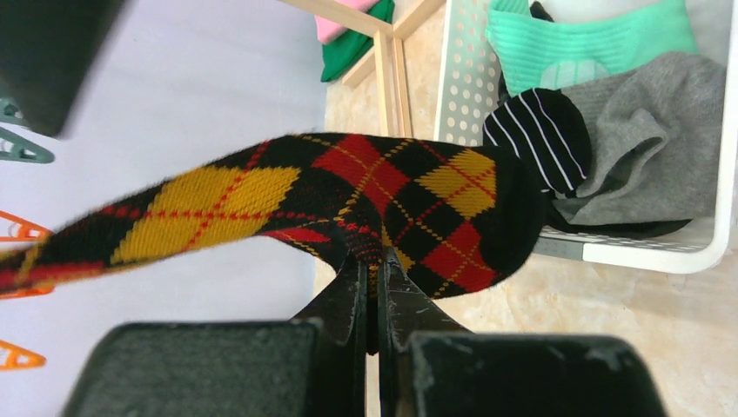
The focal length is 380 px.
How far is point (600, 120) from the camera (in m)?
0.23
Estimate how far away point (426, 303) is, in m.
0.09
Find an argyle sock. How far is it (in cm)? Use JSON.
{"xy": [441, 200], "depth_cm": 14.8}
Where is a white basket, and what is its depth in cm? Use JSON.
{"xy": [685, 252], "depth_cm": 18.5}
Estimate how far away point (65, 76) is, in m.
0.15
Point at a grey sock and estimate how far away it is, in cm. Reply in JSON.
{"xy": [649, 108], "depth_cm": 21.6}
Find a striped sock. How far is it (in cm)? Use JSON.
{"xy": [533, 126], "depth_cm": 26.3}
